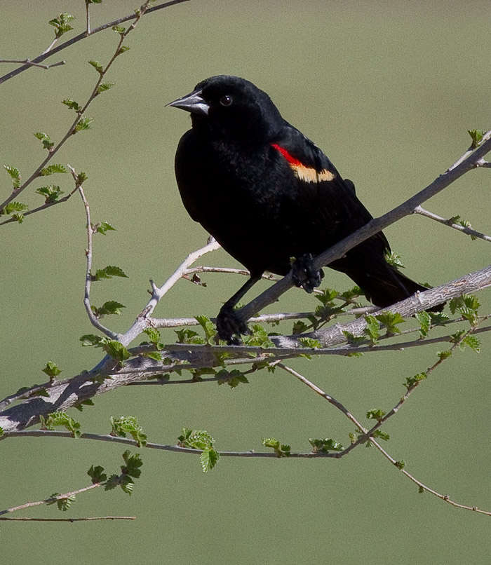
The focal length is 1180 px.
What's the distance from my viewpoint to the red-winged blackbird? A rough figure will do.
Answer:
It's roughly 725 mm from the lens.
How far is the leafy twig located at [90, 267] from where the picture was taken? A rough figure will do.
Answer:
That's 592 mm.
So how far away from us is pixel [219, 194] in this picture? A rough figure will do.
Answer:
Approximately 727 mm.
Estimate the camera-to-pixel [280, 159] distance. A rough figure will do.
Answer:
Around 736 mm.
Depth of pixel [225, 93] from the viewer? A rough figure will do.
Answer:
About 749 mm from the camera.
